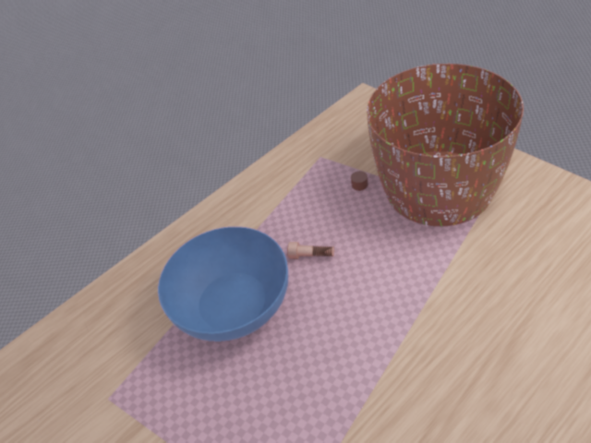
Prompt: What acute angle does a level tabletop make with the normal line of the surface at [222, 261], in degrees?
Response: 52

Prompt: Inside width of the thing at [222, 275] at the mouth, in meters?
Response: 0.170

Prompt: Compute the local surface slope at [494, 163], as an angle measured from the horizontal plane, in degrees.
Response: 86

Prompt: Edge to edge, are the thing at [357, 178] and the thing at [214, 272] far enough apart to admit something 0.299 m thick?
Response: No.

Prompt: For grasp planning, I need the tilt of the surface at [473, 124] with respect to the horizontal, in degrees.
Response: 80

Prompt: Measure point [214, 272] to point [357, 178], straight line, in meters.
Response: 0.265

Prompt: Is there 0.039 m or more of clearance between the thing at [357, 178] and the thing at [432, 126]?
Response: No.

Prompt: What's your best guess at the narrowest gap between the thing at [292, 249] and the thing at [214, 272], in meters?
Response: 0.024

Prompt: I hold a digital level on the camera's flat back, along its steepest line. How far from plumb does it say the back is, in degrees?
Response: 47

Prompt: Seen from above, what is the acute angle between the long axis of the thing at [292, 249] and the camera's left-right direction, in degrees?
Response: 8

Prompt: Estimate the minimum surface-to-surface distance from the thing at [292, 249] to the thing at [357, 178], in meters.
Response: 0.127

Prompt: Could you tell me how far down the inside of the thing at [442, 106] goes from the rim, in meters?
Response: 0.150

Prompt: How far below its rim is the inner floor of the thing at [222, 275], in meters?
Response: 0.056

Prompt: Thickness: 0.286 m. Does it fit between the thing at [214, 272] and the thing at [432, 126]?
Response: No.

